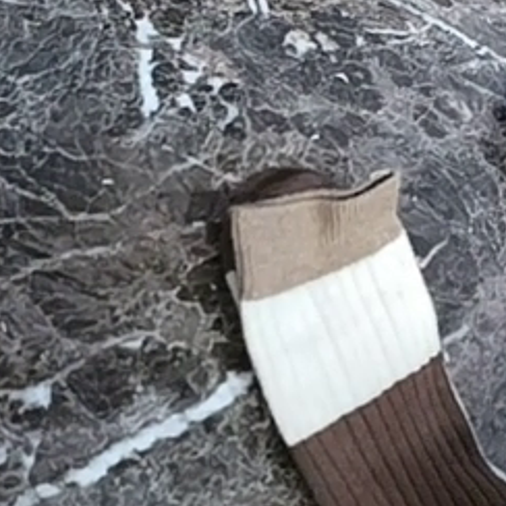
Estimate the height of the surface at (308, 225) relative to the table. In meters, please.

Its height is 0.015 meters.

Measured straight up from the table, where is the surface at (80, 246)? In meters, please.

Its height is 0.000 meters.

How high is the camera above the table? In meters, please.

The camera is at 0.187 meters.

